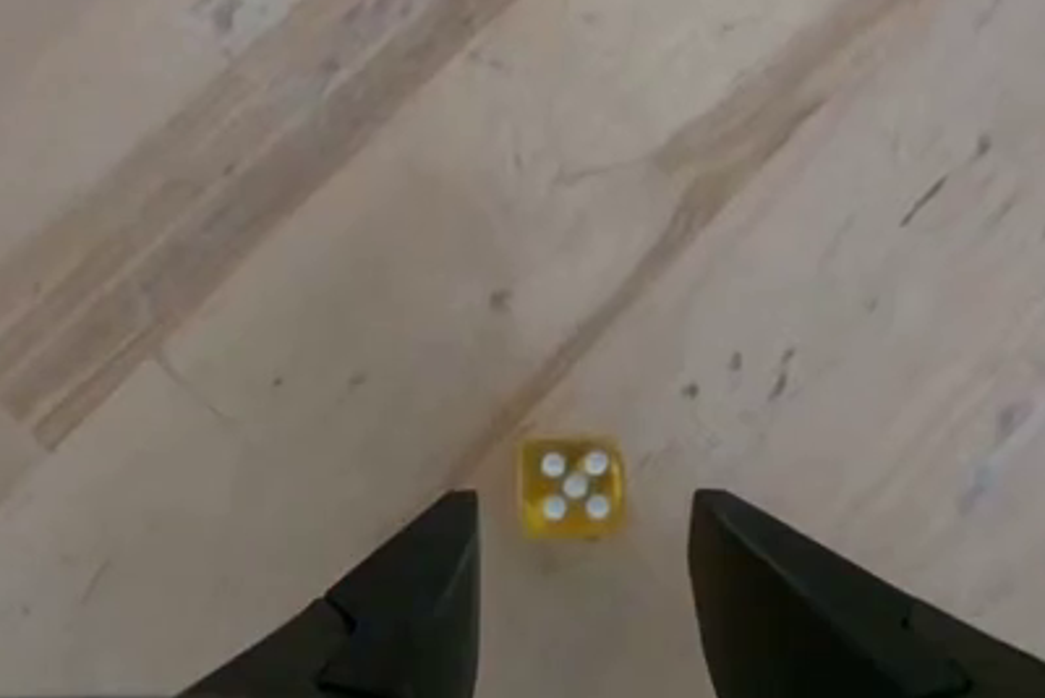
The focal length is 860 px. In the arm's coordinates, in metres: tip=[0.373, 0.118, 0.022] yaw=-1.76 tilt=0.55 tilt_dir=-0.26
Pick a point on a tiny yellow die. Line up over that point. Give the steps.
Tiny yellow die: pixel (570, 487)
Going straight down, the gripper lands at: (566, 531)
Offset right in the image ≈ 0.001 m
Offset up in the image ≈ 0.006 m
Image right, in the arm's axes = (cos(yaw), sin(yaw)) = (cos(-1.76), sin(-1.76)) = (-0.188, -0.982)
Image up, in the arm's axes = (-sin(yaw), cos(yaw)) = (0.982, -0.188)
Move = offset right · image right + offset up · image up = 0.001 · (-0.188, -0.982) + 0.006 · (0.982, -0.188) = (0.006, -0.002) m
New position = tip + move = (0.373, 0.118) + (0.006, -0.002) = (0.379, 0.116) m
Distance to move = √(0.006² + (-0.002)²) = 0.006 m
Lined up already (within 0.02 m)? 0.006 < 0.02, so yes
